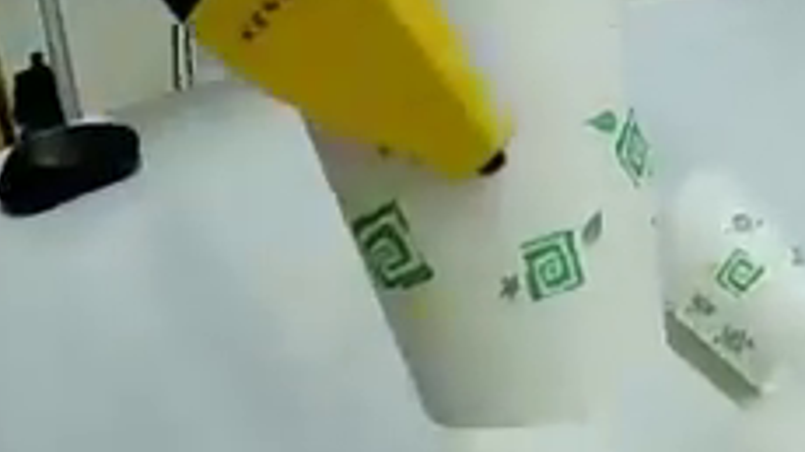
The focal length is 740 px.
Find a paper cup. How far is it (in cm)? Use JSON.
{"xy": [512, 282], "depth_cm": 11.7}
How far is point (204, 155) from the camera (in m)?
0.460
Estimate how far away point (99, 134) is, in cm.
44.7
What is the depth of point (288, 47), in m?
0.095
